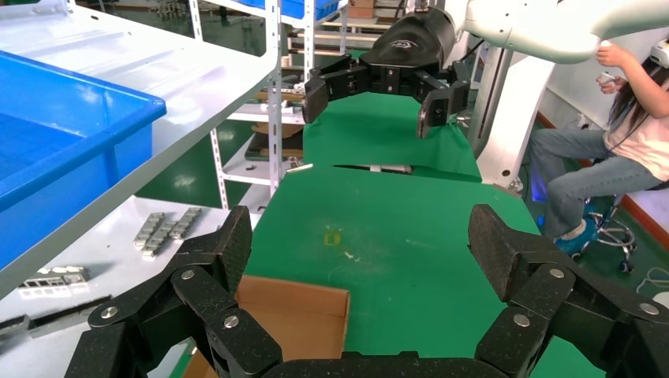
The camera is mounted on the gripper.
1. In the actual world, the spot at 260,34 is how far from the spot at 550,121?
14.4 ft
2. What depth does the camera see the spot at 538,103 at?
5.7 ft
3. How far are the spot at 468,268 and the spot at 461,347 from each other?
0.6 ft
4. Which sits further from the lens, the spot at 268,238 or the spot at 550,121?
the spot at 550,121
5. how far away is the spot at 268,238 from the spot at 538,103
5.5 ft
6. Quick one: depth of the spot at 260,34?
18.2 ft
